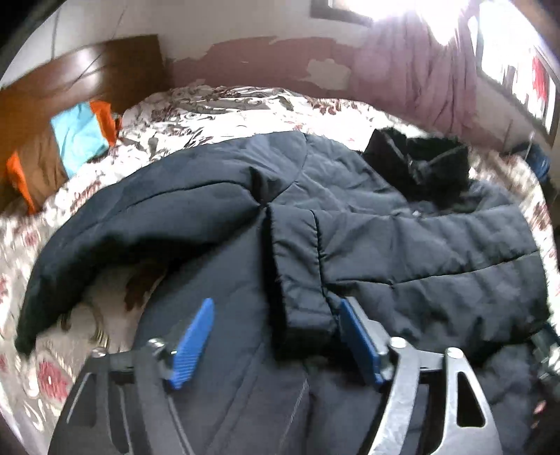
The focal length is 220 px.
**Under 75 inches from the camera, pixel (211, 79)? Yes or no?**
yes

**Is it the case that pixel (388, 210) is closer to the camera than pixel (267, 307)? Yes or no?**
no

**Judging by depth only, is pixel (232, 324) nearer to the viewer than pixel (265, 423)? Yes or no?**
no

